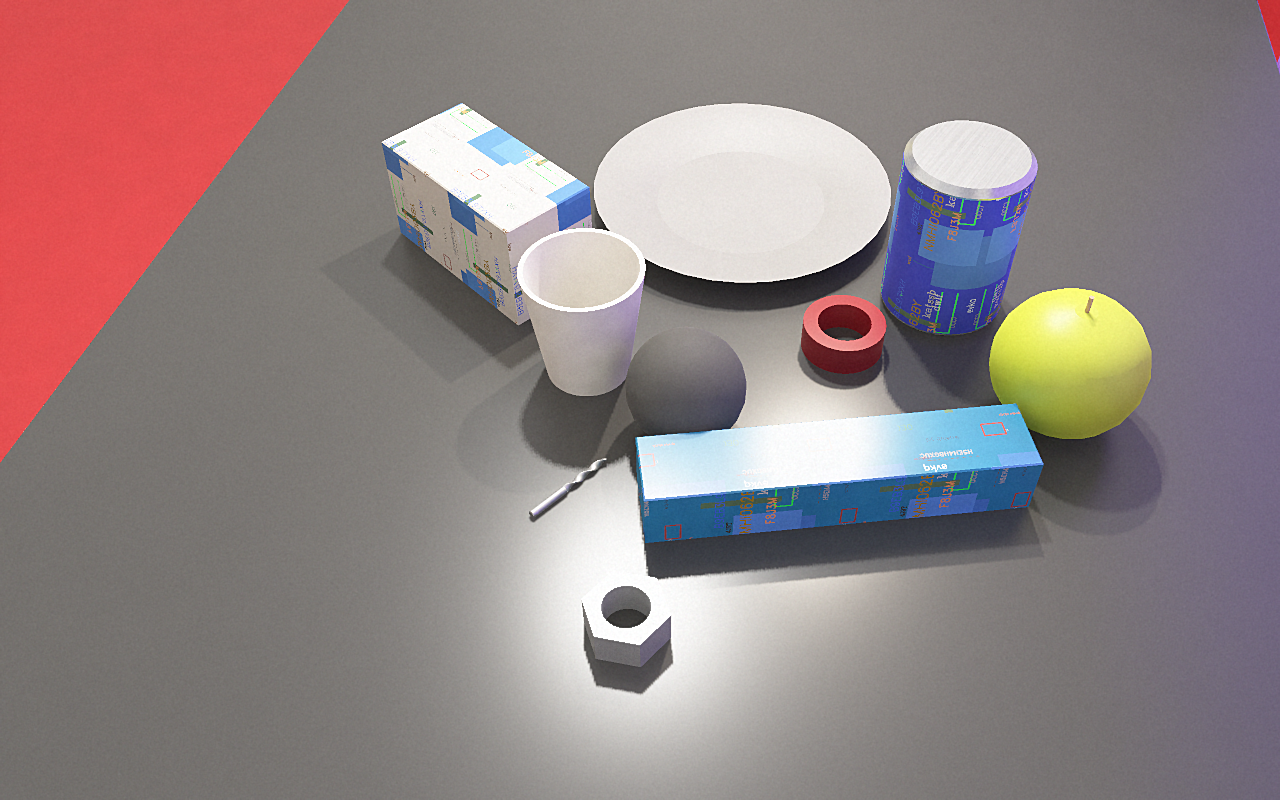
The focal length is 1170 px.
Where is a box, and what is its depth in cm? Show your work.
Pixel: (835, 472)
Edges: (638, 490), (1038, 454)
Apparent span = sqrt((1038 - 638)**2 + (490 - 454)**2) = 402 px
True span ~ 20.7 cm
Distance from the camera = focal length * true span / apparent span = 1170 * 20.7 / 402 = 60.2 cm
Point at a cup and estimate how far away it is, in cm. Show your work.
Pixel: (584, 280)
Edges: (568, 230), (617, 385)
Apparent span = sqrt((617 - 568)**2 + (385 - 230)**2) = 163 px
True span ~ 9.3 cm
Distance from the camera = focal length * true span / apparent span = 1170 * 9.3 / 163 = 66.8 cm
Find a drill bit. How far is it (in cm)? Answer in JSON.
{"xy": [564, 489], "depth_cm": 63.3}
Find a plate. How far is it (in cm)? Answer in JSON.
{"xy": [742, 192], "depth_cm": 81.2}
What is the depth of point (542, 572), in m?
0.601
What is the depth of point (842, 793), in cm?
51.7
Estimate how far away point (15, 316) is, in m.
1.843
